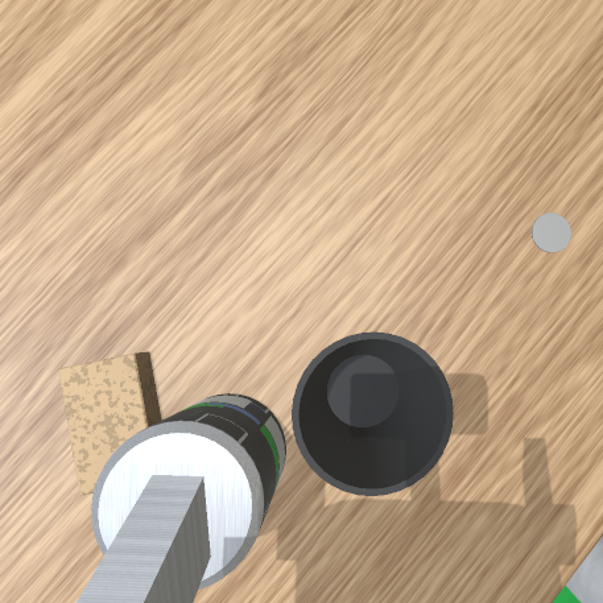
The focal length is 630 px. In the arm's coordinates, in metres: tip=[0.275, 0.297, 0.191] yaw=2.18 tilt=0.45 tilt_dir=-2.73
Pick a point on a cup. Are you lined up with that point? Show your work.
Cup: pixel (372, 413)
Where the gripper would land: (373, 406)
Error right in the image ≈ -0.001 m
Error up in the image ≈ -0.004 m
Image right, in the arm's axes = (cos(yaw), sin(yaw)) = (cos(2.18), sin(2.18)) = (-0.572, 0.820)
Image up, in the arm's axes = (-sin(yaw), cos(yaw)) = (-0.820, -0.572)
Move = error right · image right + error up · image up = -0.001 · (-0.572, 0.820) + (-0.004) · (-0.820, -0.572) = (0.004, 0.001) m
New position = tip + move = (0.275, 0.297) + (0.004, 0.001) = (0.279, 0.298) m
Distance to move = √(0.004² + 0.001²) = 0.004 m
Lined up (within 0.02 m)? 0.004 < 0.02, so yes
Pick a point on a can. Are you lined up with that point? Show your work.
Can: pixel (211, 450)
Where the gripper would land: (373, 406)
Error right in the image ≈ -0.070 m
Error up in the image ≈ -0.006 m
Image right, in the arm's axes = (cos(yaw), sin(yaw)) = (cos(2.18), sin(2.18)) = (-0.572, 0.820)
Image up, in the arm's axes = (-sin(yaw), cos(yaw)) = (-0.820, -0.572)
Move = error right · image right + error up · image up = -0.070 · (-0.572, 0.820) + (-0.006) · (-0.820, -0.572) = (0.045, -0.054) m
New position = tip + move = (0.275, 0.297) + (0.045, -0.054) = (0.320, 0.243) m
Distance to move = √(0.045² + (-0.054)²) = 0.070 m
Lined up (within 0.02 m)? 0.070 ≥ 0.02, so no
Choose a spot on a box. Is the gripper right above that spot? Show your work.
Box: pixel (107, 409)
Where the gripper would land: (373, 406)
Error right in the image ≈ -0.142 m
Error up in the image ≈ -0.003 m
Image right, in the arm's axes = (cos(yaw), sin(yaw)) = (cos(2.18), sin(2.18)) = (-0.572, 0.820)
Image up, in the arm's axes = (-sin(yaw), cos(yaw)) = (-0.820, -0.572)
Move = error right · image right + error up · image up = -0.142 · (-0.572, 0.820) + (-0.003) · (-0.820, -0.572) = (0.084, -0.115) m
New position = tip + move = (0.275, 0.297) + (0.084, -0.115) = (0.359, 0.182) m
Distance to move = √(0.084² + (-0.115)²) = 0.142 m
Lined up (within 0.02 m)? 0.142 ≥ 0.02, so no
